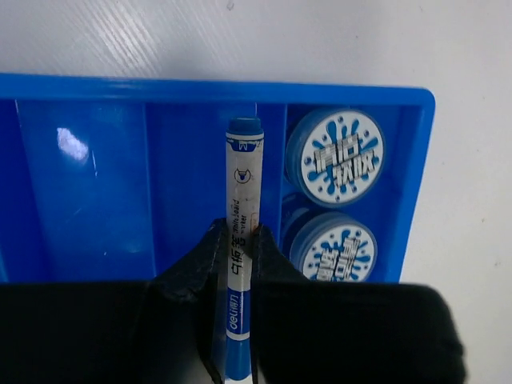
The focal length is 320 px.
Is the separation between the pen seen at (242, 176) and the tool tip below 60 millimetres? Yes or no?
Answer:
Yes
